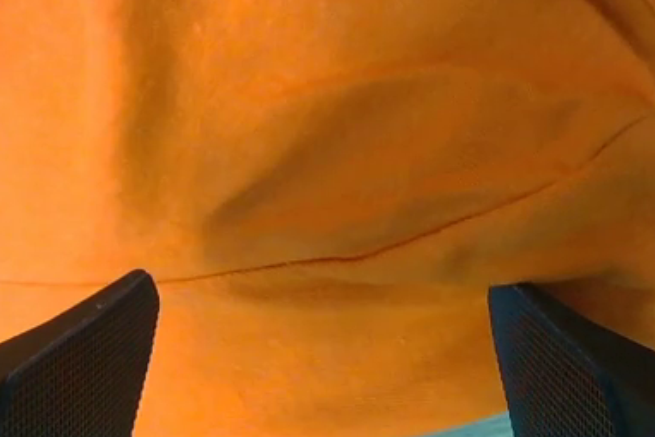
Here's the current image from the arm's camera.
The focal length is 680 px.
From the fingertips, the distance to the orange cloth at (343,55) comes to 5.0 centimeters.
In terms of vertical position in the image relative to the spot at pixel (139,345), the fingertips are further up.
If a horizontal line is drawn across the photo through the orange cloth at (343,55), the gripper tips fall below it.
